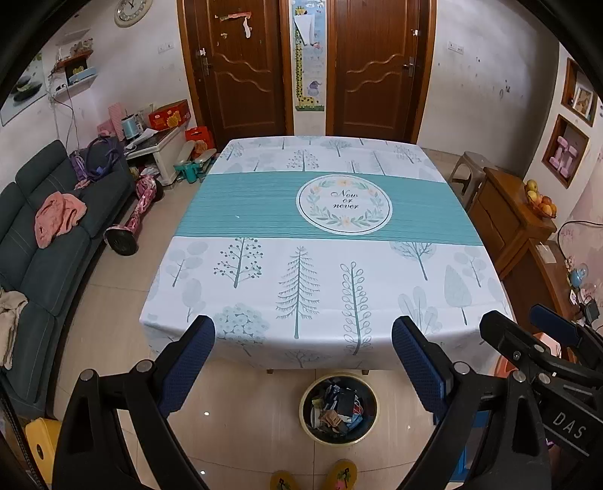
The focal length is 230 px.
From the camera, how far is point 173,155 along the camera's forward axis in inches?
64.43

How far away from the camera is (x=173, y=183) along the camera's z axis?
5.704ft

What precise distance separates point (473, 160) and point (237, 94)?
2.063 metres

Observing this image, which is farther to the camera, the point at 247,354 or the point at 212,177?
the point at 212,177

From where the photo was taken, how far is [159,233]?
4.472ft

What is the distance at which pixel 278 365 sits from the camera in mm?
362

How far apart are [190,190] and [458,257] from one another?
1823mm

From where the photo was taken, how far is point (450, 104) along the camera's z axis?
1.530 meters

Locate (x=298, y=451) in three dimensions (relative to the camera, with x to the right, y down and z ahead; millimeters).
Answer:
(-8, 737, 641)

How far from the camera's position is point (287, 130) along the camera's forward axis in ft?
6.245

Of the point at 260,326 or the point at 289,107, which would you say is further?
the point at 289,107

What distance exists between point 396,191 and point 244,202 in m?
0.348

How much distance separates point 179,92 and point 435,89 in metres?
2.326

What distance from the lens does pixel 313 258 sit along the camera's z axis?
384mm

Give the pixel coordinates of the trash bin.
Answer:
(340, 411)

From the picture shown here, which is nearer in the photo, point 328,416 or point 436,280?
point 436,280

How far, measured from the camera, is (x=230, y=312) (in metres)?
0.324

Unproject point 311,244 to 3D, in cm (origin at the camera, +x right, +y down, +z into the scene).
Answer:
(1.9, -1.8, 40.1)

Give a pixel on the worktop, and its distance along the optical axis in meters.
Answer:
(377,294), 0.335 meters
